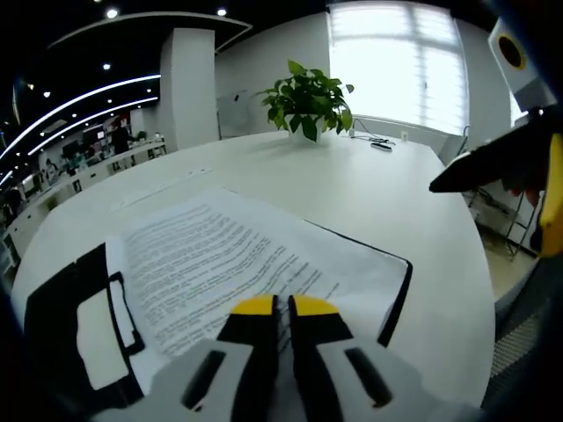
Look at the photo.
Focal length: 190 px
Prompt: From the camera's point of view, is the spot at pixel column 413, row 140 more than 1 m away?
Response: yes

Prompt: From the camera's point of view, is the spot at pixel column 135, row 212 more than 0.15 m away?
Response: yes

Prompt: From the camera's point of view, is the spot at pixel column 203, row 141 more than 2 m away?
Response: yes

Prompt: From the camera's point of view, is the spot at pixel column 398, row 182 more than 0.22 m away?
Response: yes

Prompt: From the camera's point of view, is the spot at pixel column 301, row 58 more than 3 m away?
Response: no

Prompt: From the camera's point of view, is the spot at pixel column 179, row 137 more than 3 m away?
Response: no

